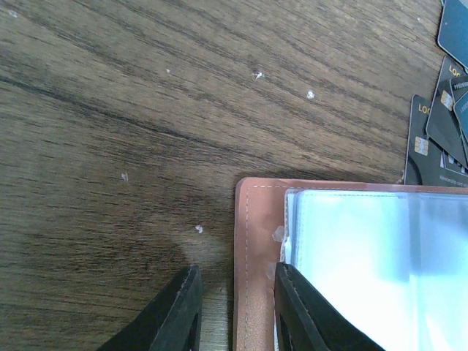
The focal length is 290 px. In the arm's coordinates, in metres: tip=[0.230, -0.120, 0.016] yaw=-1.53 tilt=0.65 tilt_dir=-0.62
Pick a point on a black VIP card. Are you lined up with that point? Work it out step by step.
Black VIP card: pixel (442, 128)
Spot straight below the gripper: (229, 276)
Error right in the image ≈ 0.129 m
Error up in the image ≈ 0.065 m
Image right, in the arm's axes = (cos(yaw), sin(yaw)) = (cos(-1.53), sin(-1.53)) = (0.041, -0.999)
Image up, in the arm's axes = (-sin(yaw), cos(yaw)) = (0.999, 0.041)
Move = error right × image right + error up × image up = 0.129 × (0.041, -0.999) + 0.065 × (0.999, 0.041) = (0.070, -0.126) m
Target = tip + move = (0.230, -0.120) + (0.070, -0.126) = (0.300, -0.246) m
Length of the move = √(0.070² + (-0.126)²) = 0.144 m
Lined up (within 0.02 m)? 0.144 ≥ 0.02, so no
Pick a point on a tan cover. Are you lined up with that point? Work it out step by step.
Tan cover: pixel (259, 195)
Spot straight below the gripper: (229, 276)
Error right in the image ≈ 0.011 m
Error up in the image ≈ 0.029 m
Image right, in the arm's axes = (cos(yaw), sin(yaw)) = (cos(-1.53), sin(-1.53)) = (0.041, -0.999)
Image up, in the arm's axes = (-sin(yaw), cos(yaw)) = (0.999, 0.041)
Move = error right × image right + error up × image up = 0.011 × (0.041, -0.999) + 0.029 × (0.999, 0.041) = (0.029, -0.010) m
Target = tip + move = (0.230, -0.120) + (0.029, -0.010) = (0.259, -0.130) m
Length of the move = √(0.029² + (-0.010)²) = 0.031 m
Lined up (within 0.02 m)? 0.031 ≥ 0.02, so no
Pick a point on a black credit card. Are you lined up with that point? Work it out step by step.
Black credit card: pixel (452, 39)
Spot straight below the gripper: (229, 276)
Error right in the image ≈ 0.141 m
Error up in the image ≈ 0.118 m
Image right, in the arm's axes = (cos(yaw), sin(yaw)) = (cos(-1.53), sin(-1.53)) = (0.041, -0.999)
Image up, in the arm's axes = (-sin(yaw), cos(yaw)) = (0.999, 0.041)
Move = error right × image right + error up × image up = 0.141 × (0.041, -0.999) + 0.118 × (0.999, 0.041) = (0.124, -0.136) m
Target = tip + move = (0.230, -0.120) + (0.124, -0.136) = (0.354, -0.256) m
Length of the move = √(0.124² + (-0.136)²) = 0.184 m
Lined up (within 0.02 m)? 0.184 ≥ 0.02, so no
